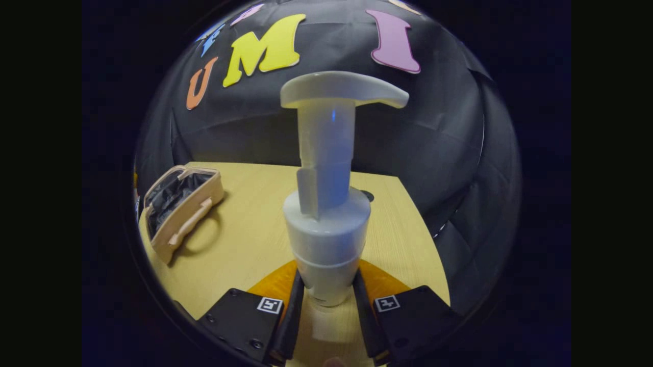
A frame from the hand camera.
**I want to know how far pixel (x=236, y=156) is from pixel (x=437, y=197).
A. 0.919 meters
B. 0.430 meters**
A

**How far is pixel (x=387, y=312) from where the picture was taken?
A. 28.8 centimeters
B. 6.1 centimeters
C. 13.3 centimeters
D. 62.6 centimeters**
B

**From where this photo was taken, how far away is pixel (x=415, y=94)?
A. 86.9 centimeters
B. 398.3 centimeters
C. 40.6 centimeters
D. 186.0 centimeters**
C

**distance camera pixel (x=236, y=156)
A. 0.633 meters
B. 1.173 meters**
A

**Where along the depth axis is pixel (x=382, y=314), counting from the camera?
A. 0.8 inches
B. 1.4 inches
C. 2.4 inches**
C

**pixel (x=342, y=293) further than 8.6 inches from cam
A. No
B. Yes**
A

